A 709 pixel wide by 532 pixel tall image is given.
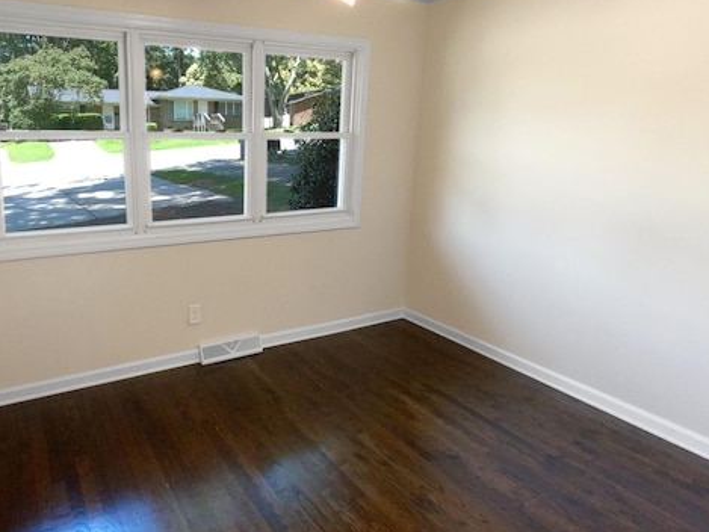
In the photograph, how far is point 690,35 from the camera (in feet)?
9.26

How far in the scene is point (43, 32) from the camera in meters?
2.92

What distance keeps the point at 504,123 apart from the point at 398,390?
6.06ft

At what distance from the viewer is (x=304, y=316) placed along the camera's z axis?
4196mm

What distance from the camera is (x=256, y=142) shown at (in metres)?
3.74

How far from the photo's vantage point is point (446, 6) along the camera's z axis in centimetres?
411

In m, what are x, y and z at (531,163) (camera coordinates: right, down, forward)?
(1.09, -0.63, 3.67)

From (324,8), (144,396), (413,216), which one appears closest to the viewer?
(144,396)

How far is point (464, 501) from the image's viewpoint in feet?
8.01

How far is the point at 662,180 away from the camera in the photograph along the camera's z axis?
9.81 ft

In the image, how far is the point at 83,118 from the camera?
310 cm

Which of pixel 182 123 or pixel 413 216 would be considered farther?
pixel 413 216

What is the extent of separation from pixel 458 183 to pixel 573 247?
102cm

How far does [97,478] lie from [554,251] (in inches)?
111

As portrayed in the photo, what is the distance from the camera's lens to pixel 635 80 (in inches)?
120

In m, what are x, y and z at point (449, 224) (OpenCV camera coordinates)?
(0.70, -0.30, 4.29)

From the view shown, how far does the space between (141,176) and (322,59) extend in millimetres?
1532

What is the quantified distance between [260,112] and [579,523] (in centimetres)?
291

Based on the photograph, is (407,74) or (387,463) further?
(407,74)

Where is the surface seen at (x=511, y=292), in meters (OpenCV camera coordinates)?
(1.04, 0.18, 3.88)

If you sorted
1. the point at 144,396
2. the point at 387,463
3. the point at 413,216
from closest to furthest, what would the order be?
the point at 387,463, the point at 144,396, the point at 413,216

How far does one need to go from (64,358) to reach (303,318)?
1.66m

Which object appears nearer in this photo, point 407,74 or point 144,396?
point 144,396
